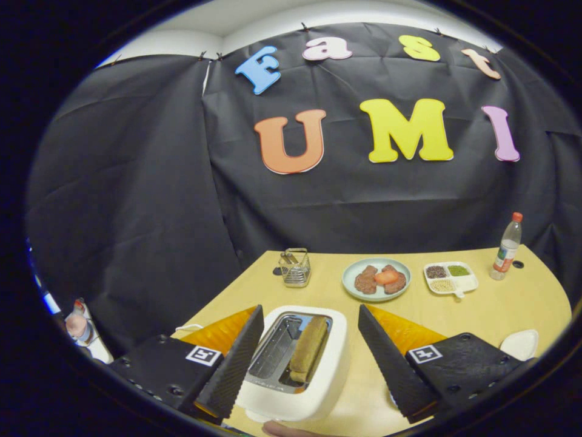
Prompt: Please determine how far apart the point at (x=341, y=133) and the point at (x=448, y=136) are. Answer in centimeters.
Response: I get 46.5 cm.

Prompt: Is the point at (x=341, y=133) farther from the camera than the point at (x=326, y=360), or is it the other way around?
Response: The point at (x=341, y=133) is deeper.

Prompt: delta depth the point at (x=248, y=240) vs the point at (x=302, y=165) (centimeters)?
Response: Something like 18.3 cm.

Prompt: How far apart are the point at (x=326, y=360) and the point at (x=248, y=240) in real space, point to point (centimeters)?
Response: Looks like 86.3 cm.

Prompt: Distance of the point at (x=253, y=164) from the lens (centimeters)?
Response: About 86.7 cm.

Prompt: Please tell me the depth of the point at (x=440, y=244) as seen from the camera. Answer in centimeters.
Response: Looks like 66.5 cm.

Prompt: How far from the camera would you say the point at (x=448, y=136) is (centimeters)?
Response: Maybe 53.0 cm.

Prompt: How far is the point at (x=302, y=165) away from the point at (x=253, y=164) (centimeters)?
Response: The distance is about 23.4 cm.

